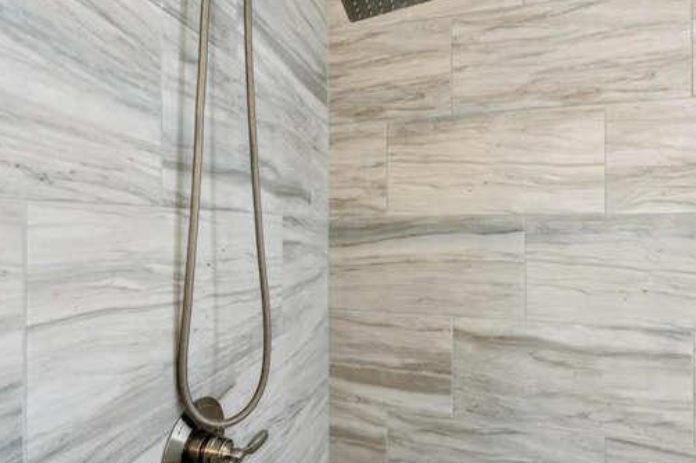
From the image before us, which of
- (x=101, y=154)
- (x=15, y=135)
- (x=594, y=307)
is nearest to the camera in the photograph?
(x=15, y=135)

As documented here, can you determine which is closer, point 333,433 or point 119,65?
point 119,65

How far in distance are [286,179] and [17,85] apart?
65cm

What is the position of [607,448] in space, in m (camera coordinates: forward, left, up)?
(1.22, -0.61, -0.51)

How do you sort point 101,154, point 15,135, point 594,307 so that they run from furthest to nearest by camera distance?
point 594,307 > point 101,154 > point 15,135

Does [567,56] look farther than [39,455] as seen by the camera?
Yes

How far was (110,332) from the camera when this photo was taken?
0.63m

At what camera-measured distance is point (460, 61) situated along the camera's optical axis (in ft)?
4.31

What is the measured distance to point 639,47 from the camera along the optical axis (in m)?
1.18

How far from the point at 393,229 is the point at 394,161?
0.18m

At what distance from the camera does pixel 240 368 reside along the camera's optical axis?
0.94 metres

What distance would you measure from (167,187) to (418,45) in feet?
2.86

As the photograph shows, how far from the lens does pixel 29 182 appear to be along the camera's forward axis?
525 mm

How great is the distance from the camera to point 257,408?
3.27ft

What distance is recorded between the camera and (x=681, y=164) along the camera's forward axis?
45.4 inches

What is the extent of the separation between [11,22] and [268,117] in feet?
1.85

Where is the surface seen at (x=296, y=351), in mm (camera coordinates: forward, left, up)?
(1191, 119, -275)

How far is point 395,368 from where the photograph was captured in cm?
137

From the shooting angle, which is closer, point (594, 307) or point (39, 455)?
point (39, 455)

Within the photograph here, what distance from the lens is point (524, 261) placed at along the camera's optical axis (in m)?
1.26

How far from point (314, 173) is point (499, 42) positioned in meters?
0.57

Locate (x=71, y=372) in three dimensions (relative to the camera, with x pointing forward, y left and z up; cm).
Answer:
(58, 31, -16)

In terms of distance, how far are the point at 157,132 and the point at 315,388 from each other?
2.78 feet
